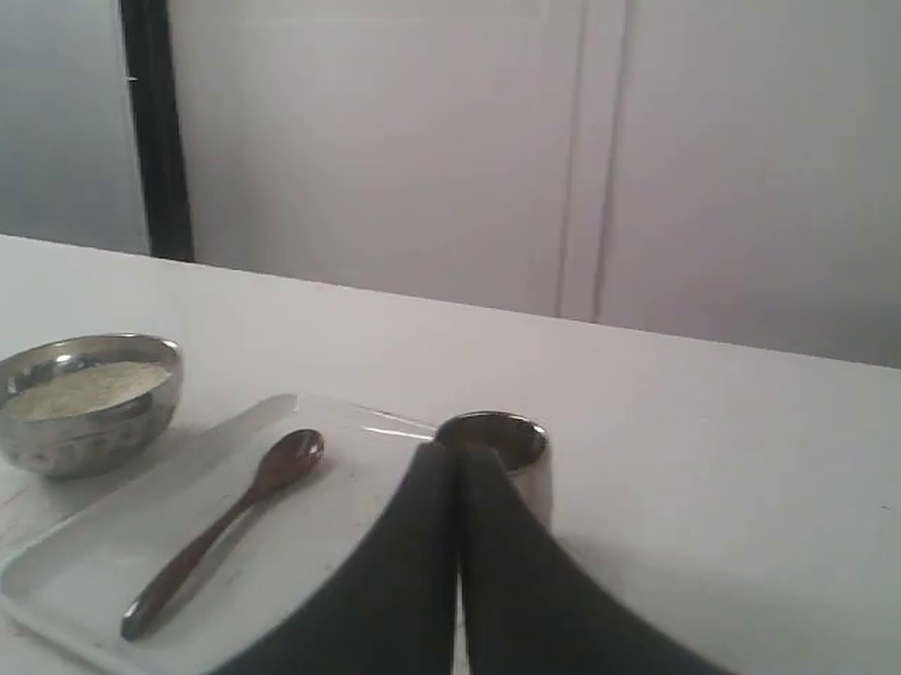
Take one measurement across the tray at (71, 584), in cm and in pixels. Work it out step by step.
Real size ≈ 27.1 cm
Edges: (59, 645), (410, 421)
Size in pixels = √((410 − 59)² + (645 − 421)²) = 416 px
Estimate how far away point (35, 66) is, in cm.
125.2
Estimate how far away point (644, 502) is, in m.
0.474
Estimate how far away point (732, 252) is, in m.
0.932
